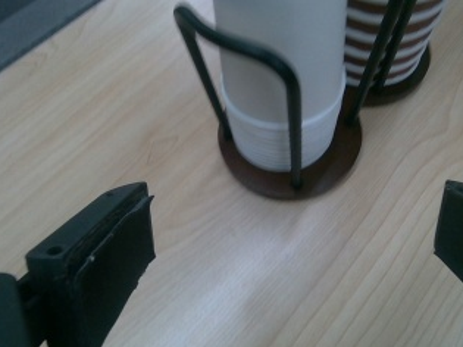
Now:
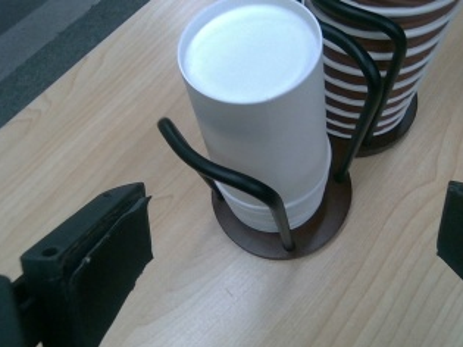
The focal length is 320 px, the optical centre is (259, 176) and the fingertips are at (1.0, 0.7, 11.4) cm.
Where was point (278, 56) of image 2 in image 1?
out of view
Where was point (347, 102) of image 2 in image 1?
[363, 37]
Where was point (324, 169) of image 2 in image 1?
[338, 92]
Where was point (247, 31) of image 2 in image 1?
out of view
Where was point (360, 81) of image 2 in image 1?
[379, 7]
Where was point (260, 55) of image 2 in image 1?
out of view
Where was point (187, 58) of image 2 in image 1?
out of view
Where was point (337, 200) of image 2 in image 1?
[346, 144]
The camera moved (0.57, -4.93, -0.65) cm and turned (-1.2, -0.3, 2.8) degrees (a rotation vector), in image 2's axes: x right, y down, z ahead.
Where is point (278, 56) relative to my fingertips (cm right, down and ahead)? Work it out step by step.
Same point in image 1: out of view, so can't triangulate
Depth by eye ≈ 12.3 cm
Right of the camera = (x - centre x) × depth / focal length = (278 - 259) × 12.3 / 320 = 0.7 cm
Down from the camera = (y - centre y) × depth / focal length = (56 - 176) × 12.3 / 320 = -4.6 cm
From the fingertips = (right, down, depth) - fingertips = (0.7, -4.6, 12.3) - (1.0, 0.7, 11.4) = (-0.3, -5.3, 0.9) cm
If I closed now, would that point be between the fingertips? no
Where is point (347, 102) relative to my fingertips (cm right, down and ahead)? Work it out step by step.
Same point in image 1: (363, 37)
Lens distortion: small
Corrected for the turn = (363, 37) rotated by (1.2, 0.3, -2.8) degrees = (359, 24)
Shift in y = 24 - 102 = -78 px
Pixels from centre = 24 - 176 = -152 px
Depth = (focal length × move down - pixels from centre × move ahead) / shift = (320 × (-4.93) - (-152) × (-0.65)) / (-78) = (-1577.6 - 98.8) / (-78) = -1676.4 / (-78) = 21.5 cm
Right of the camera = (x - centre x) × depth / focal length = (347 - 259) × 21.5 / 320 = 5.9 cm
Down from the camera = (y - centre y) × depth / focal length = (102 - 176) × 21.5 / 320 = -5.0 cm
From the fingertips = (right, down, depth) - fingertips = (5.9, -5.0, 21.5) - (1.0, 0.7, 11.4) = (4.9, -5.7, 10.1) cm
If I closed now, would that point be between the fingertips? no
